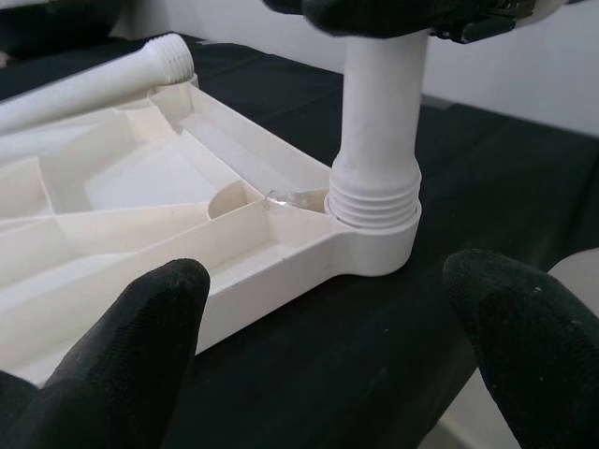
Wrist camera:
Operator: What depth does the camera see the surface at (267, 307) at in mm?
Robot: 200 mm
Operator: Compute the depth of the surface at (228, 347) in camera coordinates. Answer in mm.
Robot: 191 mm
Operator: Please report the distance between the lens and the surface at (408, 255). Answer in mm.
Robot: 226 mm
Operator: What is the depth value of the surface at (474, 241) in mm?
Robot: 246 mm
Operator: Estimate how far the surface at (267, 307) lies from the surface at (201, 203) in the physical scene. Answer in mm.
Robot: 74 mm
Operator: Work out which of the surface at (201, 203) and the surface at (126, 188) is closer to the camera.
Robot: The surface at (201, 203)
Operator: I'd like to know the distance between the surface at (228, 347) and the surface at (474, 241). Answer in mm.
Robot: 165 mm
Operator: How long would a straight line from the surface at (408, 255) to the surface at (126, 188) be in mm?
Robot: 224 mm
